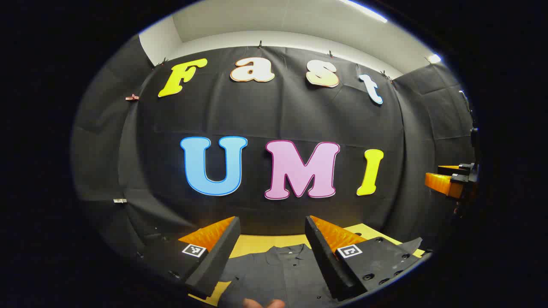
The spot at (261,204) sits 63 centimeters from the camera.
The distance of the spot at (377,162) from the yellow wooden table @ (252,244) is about 87 centimeters.
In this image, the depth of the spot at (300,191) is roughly 62 centimeters.
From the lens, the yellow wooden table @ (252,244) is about 59 centimeters away.
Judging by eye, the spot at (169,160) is 57 centimeters from the camera.
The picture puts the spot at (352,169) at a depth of 62 centimeters.
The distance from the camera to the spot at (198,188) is 59 centimeters.
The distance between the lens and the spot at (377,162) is 63 centimeters.
